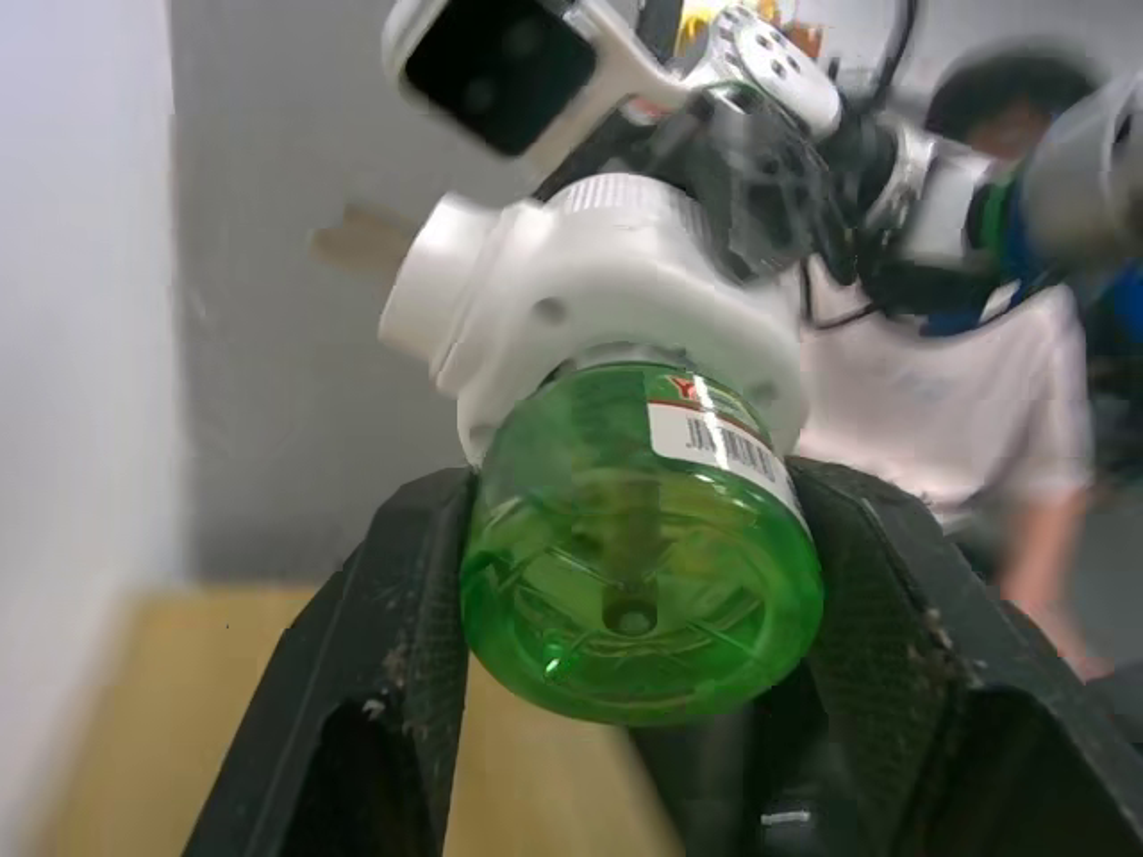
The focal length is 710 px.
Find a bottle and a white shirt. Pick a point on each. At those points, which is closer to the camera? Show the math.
Bottle: at (634, 556), depth ≈ 7.8 cm
White shirt: at (965, 395), depth ≈ 93.5 cm
Compare the depths: 7.8 < 93.5
Closer: bottle
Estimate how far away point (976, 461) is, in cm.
96.4
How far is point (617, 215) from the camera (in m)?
0.109
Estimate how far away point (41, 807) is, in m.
0.334
